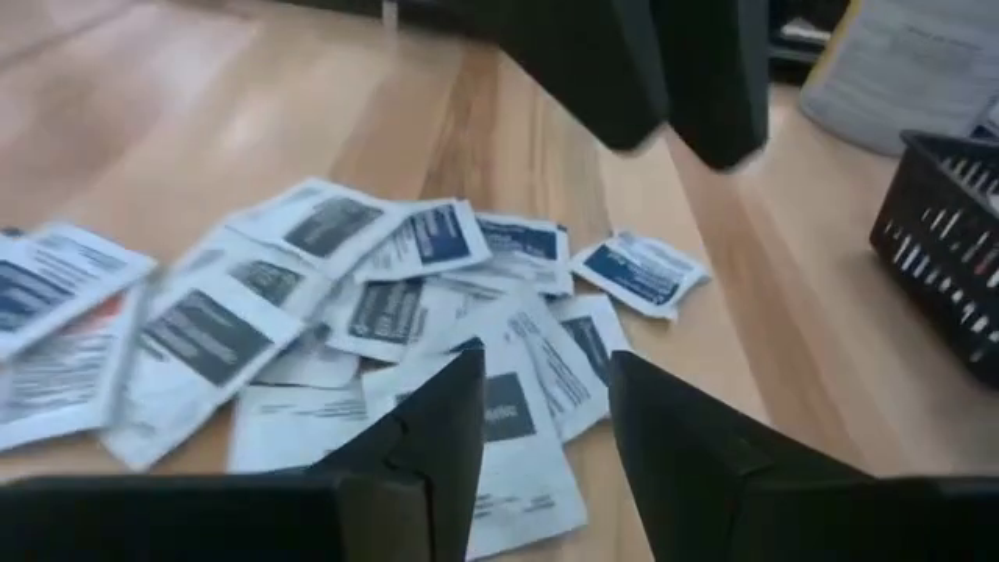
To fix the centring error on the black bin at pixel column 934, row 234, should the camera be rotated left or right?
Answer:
Right.
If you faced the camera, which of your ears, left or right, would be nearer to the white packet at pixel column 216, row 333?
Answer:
Right.
